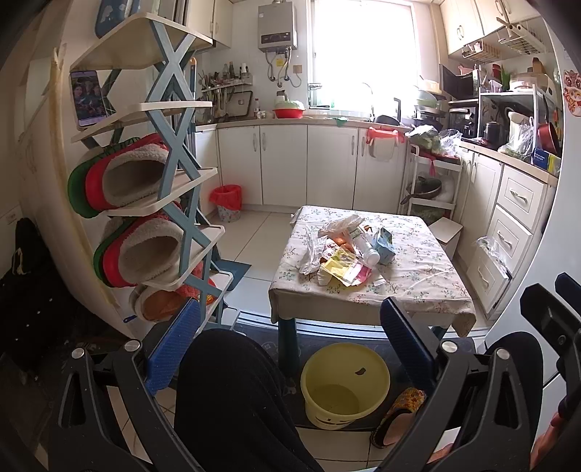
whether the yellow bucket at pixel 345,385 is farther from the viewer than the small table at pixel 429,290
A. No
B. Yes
B. Yes

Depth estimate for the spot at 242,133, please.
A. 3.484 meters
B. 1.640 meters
B. 1.640 meters

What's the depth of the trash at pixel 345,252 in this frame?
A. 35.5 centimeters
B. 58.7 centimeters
B. 58.7 centimeters

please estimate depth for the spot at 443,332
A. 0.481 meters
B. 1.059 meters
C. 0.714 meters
A. 0.481 meters

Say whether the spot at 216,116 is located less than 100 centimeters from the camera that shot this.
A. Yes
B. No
B. No

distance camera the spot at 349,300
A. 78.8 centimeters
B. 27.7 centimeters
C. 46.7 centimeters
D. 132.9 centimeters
C. 46.7 centimeters

